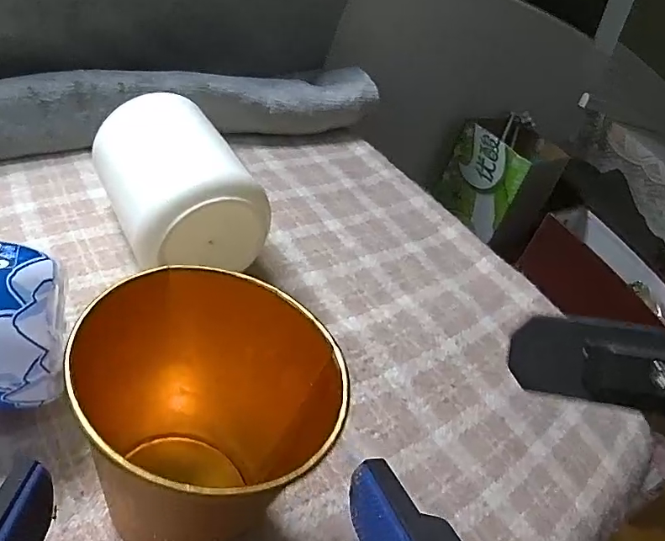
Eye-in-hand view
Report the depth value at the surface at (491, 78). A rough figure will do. About 701 mm.
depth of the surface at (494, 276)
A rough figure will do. About 379 mm.
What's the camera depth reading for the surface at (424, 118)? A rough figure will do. About 672 mm.
